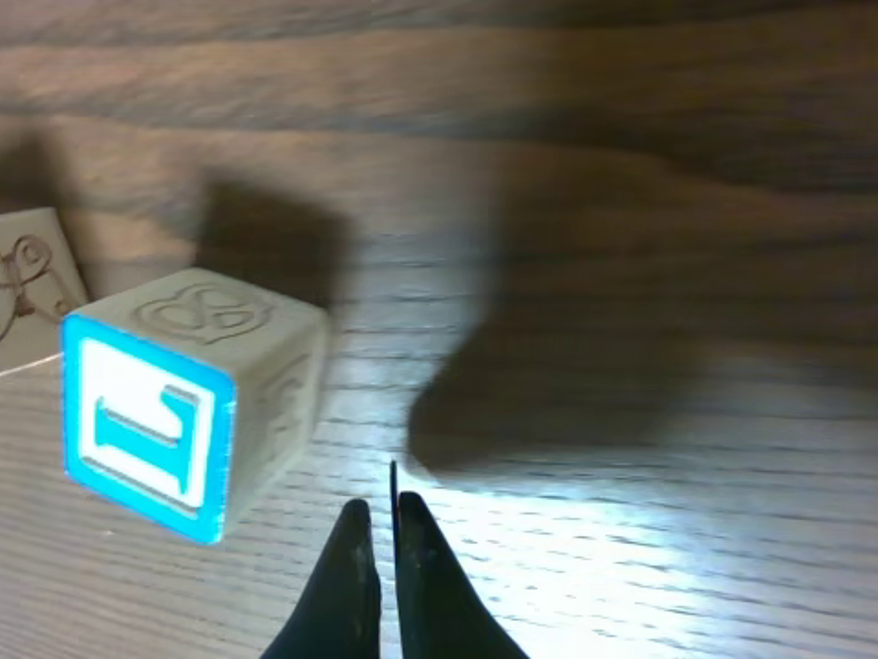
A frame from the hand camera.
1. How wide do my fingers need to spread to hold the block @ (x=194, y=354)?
About 4.2 centimetres, judging by the image.
